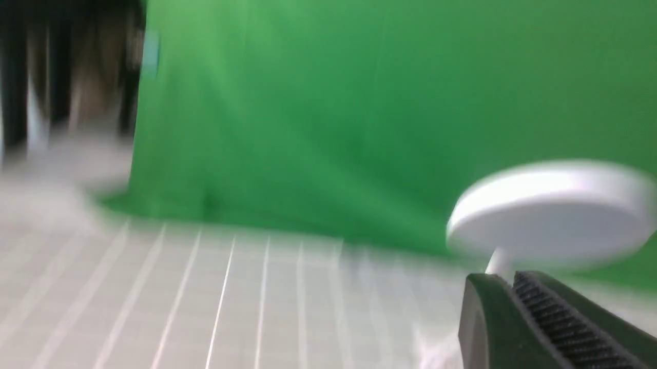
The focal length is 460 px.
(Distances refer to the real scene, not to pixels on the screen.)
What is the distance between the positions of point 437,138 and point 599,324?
56.1 centimetres

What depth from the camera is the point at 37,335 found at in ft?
1.38

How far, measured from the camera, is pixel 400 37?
1.914 ft

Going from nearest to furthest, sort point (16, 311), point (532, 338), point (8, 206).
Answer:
point (532, 338) → point (16, 311) → point (8, 206)

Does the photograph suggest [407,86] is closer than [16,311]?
No

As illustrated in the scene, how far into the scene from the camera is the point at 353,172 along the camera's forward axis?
655mm

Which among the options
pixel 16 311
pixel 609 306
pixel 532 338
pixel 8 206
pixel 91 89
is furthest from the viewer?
pixel 91 89

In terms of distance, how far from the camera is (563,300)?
0.10 meters

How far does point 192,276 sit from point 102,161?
337 millimetres

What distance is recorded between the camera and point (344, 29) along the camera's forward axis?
1.906 feet

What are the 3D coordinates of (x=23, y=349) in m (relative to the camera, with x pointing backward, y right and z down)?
(-0.403, -0.267, 0.139)

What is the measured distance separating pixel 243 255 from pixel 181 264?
0.259ft

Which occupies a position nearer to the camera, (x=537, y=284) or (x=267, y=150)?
(x=537, y=284)

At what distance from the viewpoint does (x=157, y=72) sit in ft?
1.96

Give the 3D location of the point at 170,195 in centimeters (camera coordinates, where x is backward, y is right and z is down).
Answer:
(-66.8, -23.0, 0.7)

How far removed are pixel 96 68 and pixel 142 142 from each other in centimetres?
38.6

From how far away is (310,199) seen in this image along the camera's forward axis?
672 millimetres

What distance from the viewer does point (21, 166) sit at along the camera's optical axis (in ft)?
2.26

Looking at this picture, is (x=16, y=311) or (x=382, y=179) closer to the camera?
(x=16, y=311)

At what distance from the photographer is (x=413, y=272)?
2.101 feet

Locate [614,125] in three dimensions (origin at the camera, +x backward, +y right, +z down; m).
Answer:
(-0.619, 0.377, -0.086)

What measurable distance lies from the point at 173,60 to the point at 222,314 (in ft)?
1.07

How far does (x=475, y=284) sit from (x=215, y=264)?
497 mm
